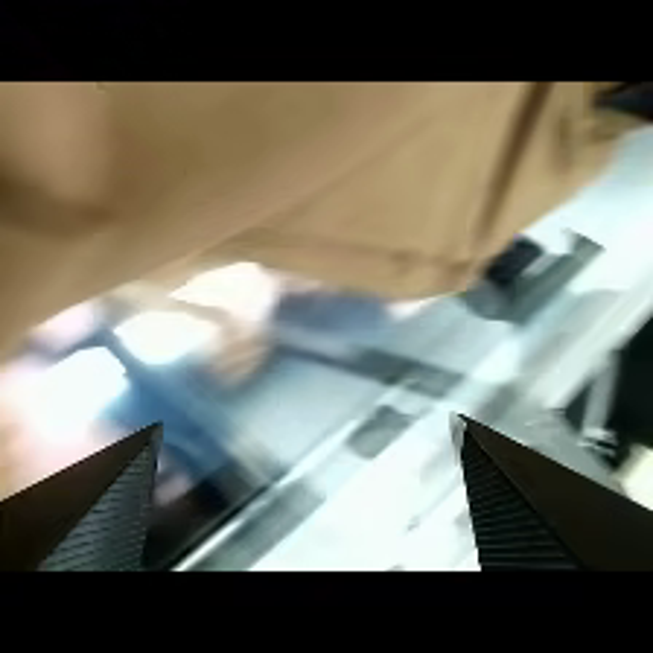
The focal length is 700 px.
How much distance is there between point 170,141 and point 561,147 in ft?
0.89

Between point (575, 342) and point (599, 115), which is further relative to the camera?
point (575, 342)

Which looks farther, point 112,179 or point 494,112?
point 494,112

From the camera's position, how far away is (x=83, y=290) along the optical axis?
22.9cm

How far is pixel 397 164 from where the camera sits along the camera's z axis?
1.012 ft

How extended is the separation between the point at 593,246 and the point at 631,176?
5.7cm

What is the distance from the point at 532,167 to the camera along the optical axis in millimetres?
393

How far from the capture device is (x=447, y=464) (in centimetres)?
53.0

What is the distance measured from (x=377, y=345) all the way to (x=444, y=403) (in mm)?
104

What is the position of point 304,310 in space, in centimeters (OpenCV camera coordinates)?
(0.0, -1.3, 33.4)

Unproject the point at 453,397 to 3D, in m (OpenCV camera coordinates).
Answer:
(0.102, 0.041, 0.481)

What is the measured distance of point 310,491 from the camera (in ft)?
1.36

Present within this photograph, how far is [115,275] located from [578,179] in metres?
0.32

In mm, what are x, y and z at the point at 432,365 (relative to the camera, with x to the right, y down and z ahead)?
(82, 18, 448)

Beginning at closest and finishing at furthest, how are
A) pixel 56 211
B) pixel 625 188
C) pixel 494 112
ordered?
pixel 56 211
pixel 494 112
pixel 625 188

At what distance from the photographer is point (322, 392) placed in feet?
1.25

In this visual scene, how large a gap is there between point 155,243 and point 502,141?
0.674 feet

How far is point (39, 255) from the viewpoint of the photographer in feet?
0.70

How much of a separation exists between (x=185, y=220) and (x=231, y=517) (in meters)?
0.19

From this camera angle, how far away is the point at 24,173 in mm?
198

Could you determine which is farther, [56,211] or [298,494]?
[298,494]

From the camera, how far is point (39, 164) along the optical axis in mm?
199

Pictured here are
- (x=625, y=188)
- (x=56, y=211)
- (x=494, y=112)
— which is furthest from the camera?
(x=625, y=188)
